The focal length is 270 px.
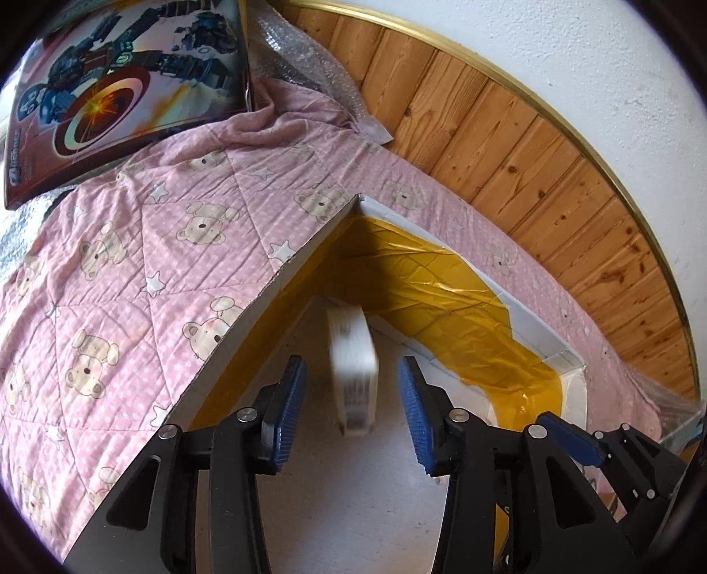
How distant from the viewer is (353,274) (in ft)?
0.661

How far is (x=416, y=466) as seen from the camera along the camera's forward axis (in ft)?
0.642

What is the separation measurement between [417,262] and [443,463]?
12.6 centimetres

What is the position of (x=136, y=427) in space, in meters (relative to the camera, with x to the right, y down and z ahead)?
(-0.162, 0.103, 0.141)

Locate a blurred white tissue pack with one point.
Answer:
(353, 375)

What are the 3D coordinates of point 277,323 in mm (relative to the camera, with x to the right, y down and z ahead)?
(-44, 19, 163)

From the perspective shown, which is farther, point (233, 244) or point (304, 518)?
point (233, 244)

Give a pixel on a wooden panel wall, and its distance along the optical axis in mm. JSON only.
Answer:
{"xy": [507, 146], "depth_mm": 332}

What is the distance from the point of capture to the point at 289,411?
0.272 feet

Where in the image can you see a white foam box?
(305,256)

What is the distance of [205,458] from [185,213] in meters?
0.261

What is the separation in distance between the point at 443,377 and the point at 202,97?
46.2 centimetres

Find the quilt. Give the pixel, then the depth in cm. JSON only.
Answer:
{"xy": [132, 264], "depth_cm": 20.0}

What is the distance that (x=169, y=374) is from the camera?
0.566ft

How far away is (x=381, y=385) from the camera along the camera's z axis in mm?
224

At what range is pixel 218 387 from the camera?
110mm

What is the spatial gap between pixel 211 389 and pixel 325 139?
15.25 inches

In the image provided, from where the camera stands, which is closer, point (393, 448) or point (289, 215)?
point (393, 448)

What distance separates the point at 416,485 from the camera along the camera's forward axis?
18.6cm

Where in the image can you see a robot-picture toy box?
(128,88)

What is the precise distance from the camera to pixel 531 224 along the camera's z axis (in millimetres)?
396

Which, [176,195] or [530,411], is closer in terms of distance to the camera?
[530,411]
